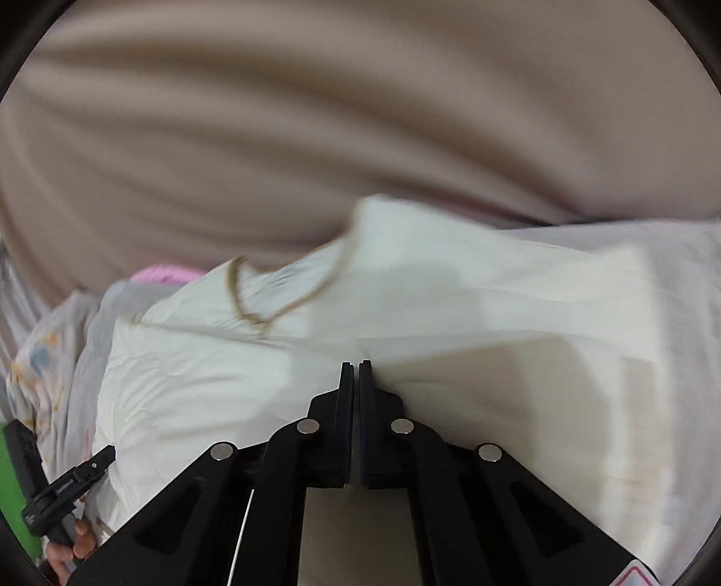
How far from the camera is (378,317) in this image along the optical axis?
0.173 metres

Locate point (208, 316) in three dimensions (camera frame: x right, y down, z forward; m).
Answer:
(-0.128, 0.007, 0.210)

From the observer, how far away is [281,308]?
195 millimetres

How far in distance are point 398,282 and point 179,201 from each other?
247 mm

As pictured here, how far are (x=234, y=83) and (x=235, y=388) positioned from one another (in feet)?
0.705

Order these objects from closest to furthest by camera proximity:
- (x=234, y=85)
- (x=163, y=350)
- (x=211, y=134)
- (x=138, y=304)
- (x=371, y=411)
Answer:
(x=371, y=411), (x=234, y=85), (x=211, y=134), (x=163, y=350), (x=138, y=304)

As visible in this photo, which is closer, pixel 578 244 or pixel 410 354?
pixel 410 354

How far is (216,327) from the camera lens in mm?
199

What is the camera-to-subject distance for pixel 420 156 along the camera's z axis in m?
0.183

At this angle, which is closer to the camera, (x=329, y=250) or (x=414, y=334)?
(x=414, y=334)

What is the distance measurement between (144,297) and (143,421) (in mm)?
217

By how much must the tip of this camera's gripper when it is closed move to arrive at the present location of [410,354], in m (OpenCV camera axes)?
(0.026, -0.011, 0.023)

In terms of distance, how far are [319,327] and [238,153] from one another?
15.7cm

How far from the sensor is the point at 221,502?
0.165 feet

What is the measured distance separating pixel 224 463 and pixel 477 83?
0.224 metres

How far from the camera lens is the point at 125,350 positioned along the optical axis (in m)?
0.210

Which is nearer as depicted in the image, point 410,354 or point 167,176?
point 410,354

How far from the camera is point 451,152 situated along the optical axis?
176 mm

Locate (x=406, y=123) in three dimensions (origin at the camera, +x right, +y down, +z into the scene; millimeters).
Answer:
(31, -127, 161)

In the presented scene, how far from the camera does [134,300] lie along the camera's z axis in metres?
0.310

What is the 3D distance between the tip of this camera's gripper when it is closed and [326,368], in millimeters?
39

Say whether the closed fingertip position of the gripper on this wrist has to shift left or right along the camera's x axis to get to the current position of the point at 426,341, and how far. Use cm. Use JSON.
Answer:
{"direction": "right", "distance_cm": 3.5}

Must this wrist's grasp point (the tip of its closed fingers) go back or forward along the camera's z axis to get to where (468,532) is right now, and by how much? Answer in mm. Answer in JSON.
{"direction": "back", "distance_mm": 87}

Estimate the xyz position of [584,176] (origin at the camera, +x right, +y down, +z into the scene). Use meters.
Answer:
(0.185, -0.110, 0.159)

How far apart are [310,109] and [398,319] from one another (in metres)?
0.155

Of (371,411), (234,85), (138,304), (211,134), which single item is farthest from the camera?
(138,304)

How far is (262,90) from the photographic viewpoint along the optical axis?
5.58 inches
